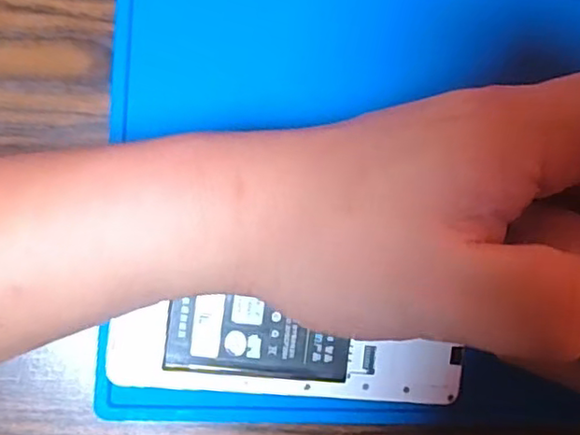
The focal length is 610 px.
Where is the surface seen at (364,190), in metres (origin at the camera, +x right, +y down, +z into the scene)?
(0.019, -0.007, 0.151)

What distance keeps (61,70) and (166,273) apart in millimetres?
122

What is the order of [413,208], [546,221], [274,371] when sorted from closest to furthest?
[413,208] < [546,221] < [274,371]

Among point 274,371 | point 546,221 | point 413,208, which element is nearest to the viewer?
point 413,208

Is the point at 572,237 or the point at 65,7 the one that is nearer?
the point at 572,237

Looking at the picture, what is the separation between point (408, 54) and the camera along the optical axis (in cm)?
24.9

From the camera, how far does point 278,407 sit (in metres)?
0.257

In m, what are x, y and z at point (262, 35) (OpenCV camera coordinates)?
(-0.010, -0.075, 0.253)

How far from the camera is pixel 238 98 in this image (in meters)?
0.254

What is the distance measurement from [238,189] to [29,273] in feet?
0.193

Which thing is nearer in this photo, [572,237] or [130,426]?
[572,237]

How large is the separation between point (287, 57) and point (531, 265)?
0.154 meters

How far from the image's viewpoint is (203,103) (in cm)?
25.4

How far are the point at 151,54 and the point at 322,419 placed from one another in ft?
0.542

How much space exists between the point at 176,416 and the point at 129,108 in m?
0.125

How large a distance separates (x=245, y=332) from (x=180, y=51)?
0.381ft

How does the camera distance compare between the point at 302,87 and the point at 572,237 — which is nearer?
the point at 572,237

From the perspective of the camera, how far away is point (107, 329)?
25.0 centimetres

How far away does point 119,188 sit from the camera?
0.170 m

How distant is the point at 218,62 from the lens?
9.97 inches

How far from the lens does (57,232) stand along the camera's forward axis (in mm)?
168

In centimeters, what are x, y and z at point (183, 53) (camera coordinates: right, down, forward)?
(-4.2, -6.6, 25.2)

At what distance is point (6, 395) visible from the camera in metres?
0.257
